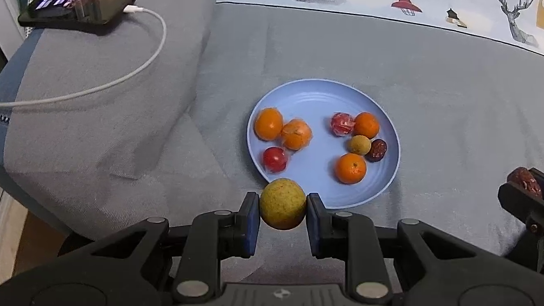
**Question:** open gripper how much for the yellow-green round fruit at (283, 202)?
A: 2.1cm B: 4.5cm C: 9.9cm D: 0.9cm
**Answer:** A

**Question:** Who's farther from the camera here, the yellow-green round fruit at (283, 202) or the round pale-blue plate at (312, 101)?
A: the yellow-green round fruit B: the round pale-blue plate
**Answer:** B

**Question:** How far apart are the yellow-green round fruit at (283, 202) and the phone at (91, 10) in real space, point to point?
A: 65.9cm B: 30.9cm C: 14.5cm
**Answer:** B

